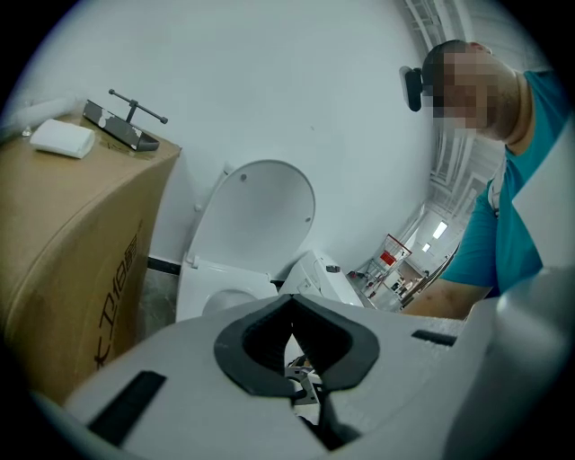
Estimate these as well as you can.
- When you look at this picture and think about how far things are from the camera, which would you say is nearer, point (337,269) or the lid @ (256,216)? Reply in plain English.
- Looks like the lid @ (256,216).
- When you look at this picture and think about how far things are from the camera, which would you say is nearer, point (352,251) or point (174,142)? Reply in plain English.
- Looks like point (174,142).
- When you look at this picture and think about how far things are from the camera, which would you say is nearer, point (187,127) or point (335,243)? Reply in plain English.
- Looks like point (187,127).
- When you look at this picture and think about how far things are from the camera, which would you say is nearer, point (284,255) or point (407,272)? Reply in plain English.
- Looks like point (284,255).
